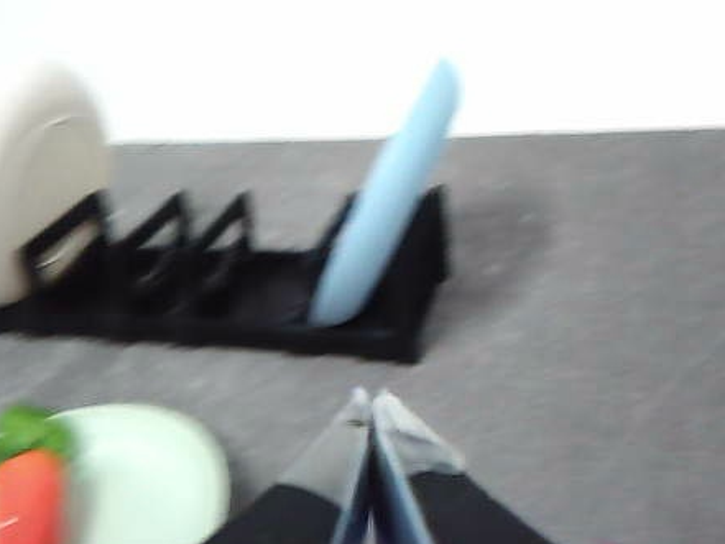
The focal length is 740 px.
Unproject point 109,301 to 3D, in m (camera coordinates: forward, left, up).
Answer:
(0.577, 0.195, -0.023)

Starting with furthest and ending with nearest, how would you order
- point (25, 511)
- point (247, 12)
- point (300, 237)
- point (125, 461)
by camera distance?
point (247, 12), point (300, 237), point (125, 461), point (25, 511)

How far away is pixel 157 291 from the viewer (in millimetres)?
590

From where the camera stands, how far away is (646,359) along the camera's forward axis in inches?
18.41

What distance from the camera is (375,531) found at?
0.12 meters

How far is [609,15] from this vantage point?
0.71 m

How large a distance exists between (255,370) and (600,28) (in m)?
0.48

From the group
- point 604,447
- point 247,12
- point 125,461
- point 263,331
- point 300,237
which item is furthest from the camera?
point 247,12

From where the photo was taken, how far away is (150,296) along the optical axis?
23.01 inches

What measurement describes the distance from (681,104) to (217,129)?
51.9 centimetres

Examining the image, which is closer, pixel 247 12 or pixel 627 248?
pixel 627 248

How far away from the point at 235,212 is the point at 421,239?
0.16 metres

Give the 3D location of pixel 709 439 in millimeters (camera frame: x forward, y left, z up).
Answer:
(405, -190, -92)

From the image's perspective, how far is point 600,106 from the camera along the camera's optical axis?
0.76 meters

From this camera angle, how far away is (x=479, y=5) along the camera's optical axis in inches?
29.25

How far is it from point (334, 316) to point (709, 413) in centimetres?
22.9

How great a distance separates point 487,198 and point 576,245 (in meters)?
0.12

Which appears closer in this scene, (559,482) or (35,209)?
(559,482)

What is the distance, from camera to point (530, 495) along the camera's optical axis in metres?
0.39

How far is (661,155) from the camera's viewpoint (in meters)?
0.71

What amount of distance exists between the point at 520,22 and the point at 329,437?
2.312 ft

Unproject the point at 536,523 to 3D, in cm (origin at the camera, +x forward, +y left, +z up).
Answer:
(37.7, -8.9, -12.8)

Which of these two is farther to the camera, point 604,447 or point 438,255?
point 438,255
